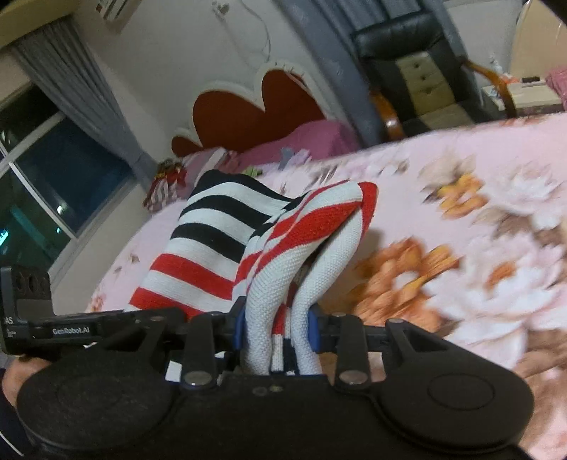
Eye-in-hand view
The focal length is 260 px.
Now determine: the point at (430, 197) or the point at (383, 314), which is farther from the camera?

point at (430, 197)

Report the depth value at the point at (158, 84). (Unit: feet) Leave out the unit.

5.6

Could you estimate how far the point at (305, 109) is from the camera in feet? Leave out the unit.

4.8

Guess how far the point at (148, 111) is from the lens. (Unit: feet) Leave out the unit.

6.4

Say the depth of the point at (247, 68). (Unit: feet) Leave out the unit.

4.7

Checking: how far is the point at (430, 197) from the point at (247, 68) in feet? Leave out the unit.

5.4

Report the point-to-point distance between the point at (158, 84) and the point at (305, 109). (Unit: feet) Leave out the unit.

4.1

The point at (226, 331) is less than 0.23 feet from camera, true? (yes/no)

No

